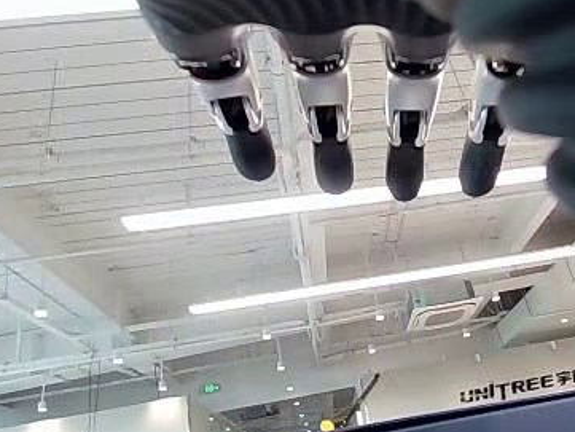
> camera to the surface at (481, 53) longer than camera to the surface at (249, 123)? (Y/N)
N.
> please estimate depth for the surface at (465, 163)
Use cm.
About 17.7 cm.
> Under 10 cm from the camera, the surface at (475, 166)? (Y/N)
N.
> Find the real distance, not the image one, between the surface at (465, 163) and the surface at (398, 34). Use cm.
About 9.5 cm.
